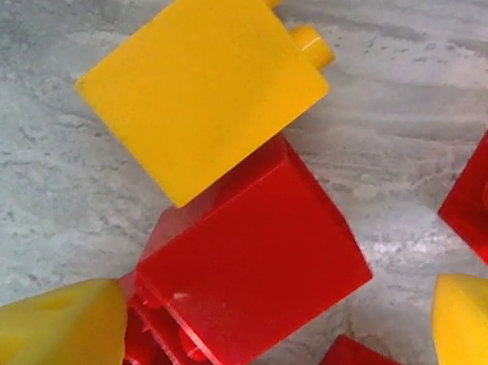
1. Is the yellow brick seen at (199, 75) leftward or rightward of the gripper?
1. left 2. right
1. left
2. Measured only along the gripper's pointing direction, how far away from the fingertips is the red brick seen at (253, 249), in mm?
12 mm
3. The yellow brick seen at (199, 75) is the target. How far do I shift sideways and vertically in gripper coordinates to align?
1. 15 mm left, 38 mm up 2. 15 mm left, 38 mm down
1. 15 mm left, 38 mm up
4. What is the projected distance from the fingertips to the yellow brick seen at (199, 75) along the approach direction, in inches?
0.8 in
